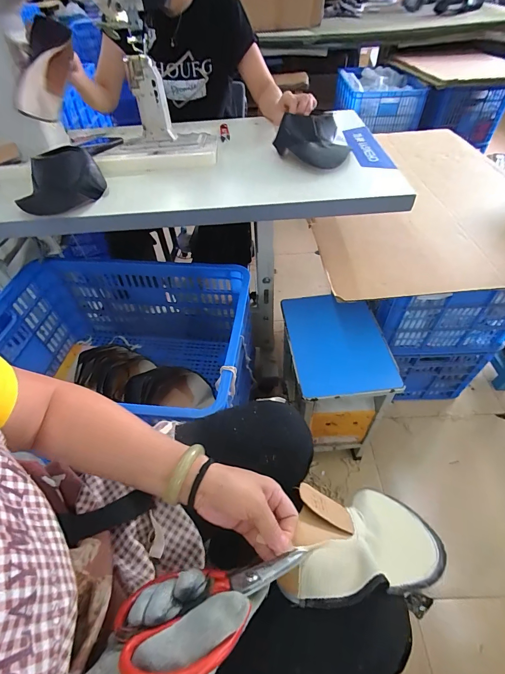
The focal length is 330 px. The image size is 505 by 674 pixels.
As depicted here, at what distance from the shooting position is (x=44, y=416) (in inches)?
13.91

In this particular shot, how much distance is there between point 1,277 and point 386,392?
3.525ft

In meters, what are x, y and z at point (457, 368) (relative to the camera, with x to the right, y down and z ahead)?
(0.651, 0.099, 1.035)

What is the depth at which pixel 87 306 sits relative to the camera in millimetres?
979

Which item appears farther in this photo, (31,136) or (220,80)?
(220,80)

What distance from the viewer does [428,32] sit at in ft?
5.75

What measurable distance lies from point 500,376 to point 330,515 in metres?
1.12

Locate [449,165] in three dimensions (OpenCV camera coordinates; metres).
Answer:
(0.649, -0.565, 1.076)

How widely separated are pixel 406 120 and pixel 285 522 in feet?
6.84

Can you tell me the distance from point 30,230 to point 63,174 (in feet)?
0.45

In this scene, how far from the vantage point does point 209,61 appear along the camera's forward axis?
3.160 ft

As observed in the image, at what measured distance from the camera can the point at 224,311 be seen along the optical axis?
0.91 meters

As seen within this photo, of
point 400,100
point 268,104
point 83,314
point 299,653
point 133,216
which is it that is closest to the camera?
point 299,653

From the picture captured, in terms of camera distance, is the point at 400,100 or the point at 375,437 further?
the point at 400,100

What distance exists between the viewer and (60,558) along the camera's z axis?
238mm

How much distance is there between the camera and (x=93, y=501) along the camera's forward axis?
39.0 centimetres

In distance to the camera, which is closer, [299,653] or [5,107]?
[299,653]

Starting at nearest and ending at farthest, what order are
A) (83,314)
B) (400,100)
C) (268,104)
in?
(268,104)
(83,314)
(400,100)

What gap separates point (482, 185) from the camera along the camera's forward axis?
40.39 inches

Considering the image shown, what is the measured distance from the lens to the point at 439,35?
1775 mm

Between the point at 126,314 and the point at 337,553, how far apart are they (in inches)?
33.19

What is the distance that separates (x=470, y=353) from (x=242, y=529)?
0.92 m

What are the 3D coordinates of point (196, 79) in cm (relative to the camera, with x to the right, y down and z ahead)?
(-17.1, -78.6, 99.9)
